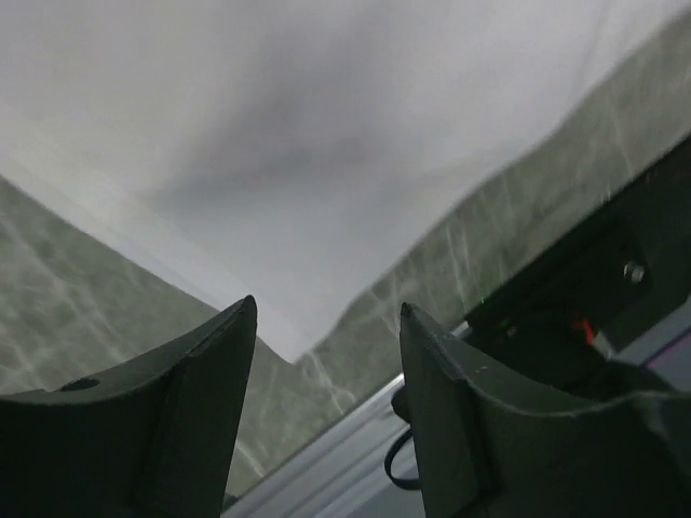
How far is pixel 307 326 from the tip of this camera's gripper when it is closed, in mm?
116

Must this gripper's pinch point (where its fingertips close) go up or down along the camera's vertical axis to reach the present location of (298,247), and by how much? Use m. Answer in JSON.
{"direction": "up", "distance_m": 0.025}

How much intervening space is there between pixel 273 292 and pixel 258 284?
1.0cm

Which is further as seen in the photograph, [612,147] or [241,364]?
[612,147]

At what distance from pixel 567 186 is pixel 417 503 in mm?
303

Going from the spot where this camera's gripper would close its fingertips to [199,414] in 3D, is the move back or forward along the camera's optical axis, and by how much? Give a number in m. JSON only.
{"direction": "back", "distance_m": 0.054}

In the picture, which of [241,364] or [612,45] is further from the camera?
[612,45]

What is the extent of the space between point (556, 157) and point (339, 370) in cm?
18.9

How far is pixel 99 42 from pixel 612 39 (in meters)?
0.246

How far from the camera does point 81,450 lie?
0.054 metres

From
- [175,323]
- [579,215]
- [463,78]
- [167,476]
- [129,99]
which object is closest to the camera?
[167,476]

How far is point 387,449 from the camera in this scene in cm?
33.2

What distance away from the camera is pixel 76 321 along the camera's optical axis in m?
0.226

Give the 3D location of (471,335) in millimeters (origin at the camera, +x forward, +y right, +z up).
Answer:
(290, 87, -50)

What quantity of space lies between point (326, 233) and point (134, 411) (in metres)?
0.174

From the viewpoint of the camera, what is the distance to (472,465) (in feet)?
0.223

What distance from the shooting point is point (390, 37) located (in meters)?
0.195

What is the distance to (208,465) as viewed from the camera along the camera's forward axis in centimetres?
10.3

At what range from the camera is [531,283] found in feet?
0.924

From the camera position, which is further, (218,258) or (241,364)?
(218,258)

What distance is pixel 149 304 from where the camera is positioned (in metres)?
0.231

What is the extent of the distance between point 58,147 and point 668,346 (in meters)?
0.440

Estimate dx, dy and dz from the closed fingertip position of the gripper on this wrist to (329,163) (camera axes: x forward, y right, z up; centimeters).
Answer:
(6.7, -0.1, 6.8)

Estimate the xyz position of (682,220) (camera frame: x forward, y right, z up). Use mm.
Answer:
(282, 229, 28)

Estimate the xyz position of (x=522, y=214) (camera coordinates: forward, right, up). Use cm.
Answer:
(25.7, 10.9, 2.9)

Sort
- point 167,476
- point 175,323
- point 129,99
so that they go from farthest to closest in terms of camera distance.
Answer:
point 175,323
point 129,99
point 167,476

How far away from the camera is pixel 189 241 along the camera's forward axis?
219 millimetres
